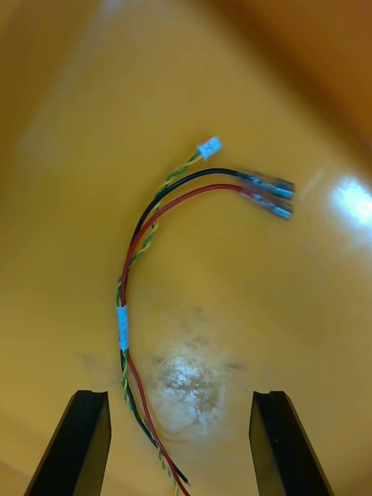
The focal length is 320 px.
### Please report the distance between the lens and pixel <52, 210>. Measure in millimetres. No need to be exact.
Pixel <52, 210> has a depth from the camera of 132 mm.

### If I'm looking through this camera, how far away is pixel <200, 492>, in millimetres? No need to be exact.
From the viewpoint of this photo, pixel <200, 492> is 196 mm away.

### Which is at a greater distance from the camera, pixel <350, 98> or pixel <118, 308>?
Between pixel <350, 98> and pixel <118, 308>, the one lying at greater depth is pixel <118, 308>.

### Range to pixel <232, 440>, in millimetres? No need to be exact.
The camera sees pixel <232, 440> at a depth of 178 mm.

### Depth estimate for pixel <223, 126>, please. Measure in millimetres. No need to be exact.
Pixel <223, 126> sits 117 mm from the camera.

### What distance is pixel <26, 129> from the camera at, in millimetres? No need to be exact.
Seen from the camera, pixel <26, 129> lies at a depth of 121 mm.

